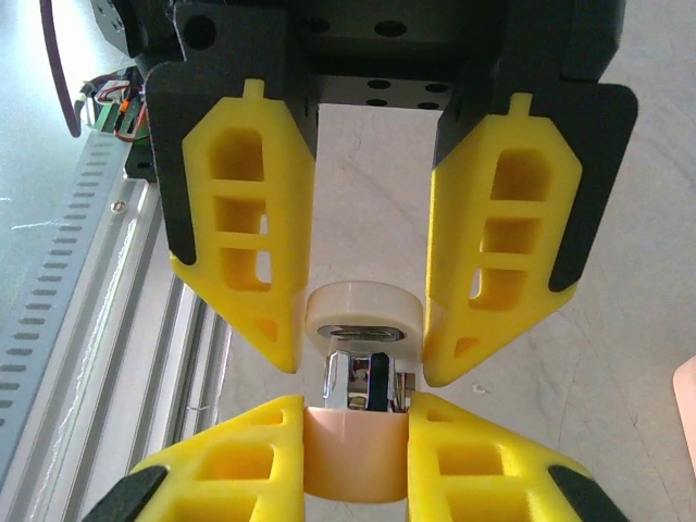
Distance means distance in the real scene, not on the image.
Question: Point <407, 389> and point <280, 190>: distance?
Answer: 0.052 m.

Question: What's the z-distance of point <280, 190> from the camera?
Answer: 0.083 m.

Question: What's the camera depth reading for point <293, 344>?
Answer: 0.097 m.

